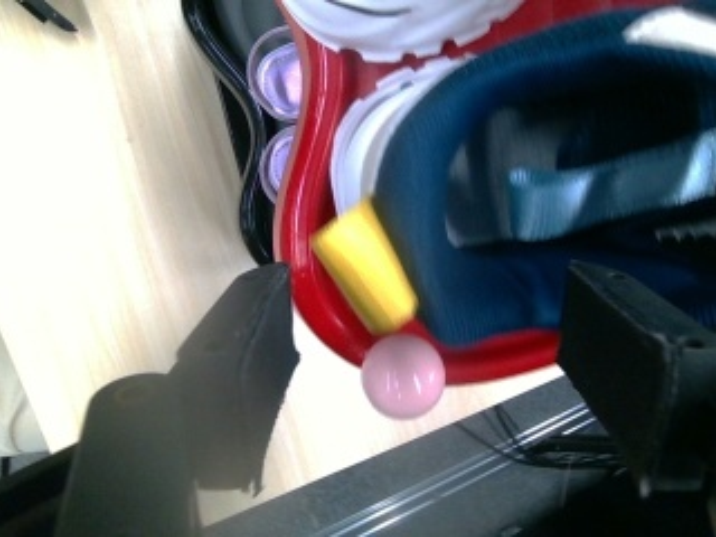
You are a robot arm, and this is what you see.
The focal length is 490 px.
- What's the z-distance of the spot at pixel (104, 468) from the camera? No need to be exact. Write numbers in words.
- Six centimetres
- depth from camera for the spot at pixel (327, 419)
No need to be exact. Write numbers in words.
- Fifty-four centimetres
- farther from camera: the spot at pixel (213, 327) or the spot at pixel (83, 70)?
- The spot at pixel (83, 70)
- Looking at this photo, what's the depth of the spot at pixel (327, 186)? No need to be exact. Write numbers in words.
- Nineteen centimetres
- Does the spot at pixel (323, 504) or the spot at pixel (274, 186) sit farther from the camera?
- The spot at pixel (323, 504)
- Find the real distance, not the image one, between the spot at pixel (327, 186) and the spot at pixel (213, 327). No need to be exact. Write numbers in words.
- Twelve centimetres
- Between the spot at pixel (274, 186) and the spot at pixel (104, 468), how far is it? No need to be exact. Write numbers in words.
- Thirty centimetres
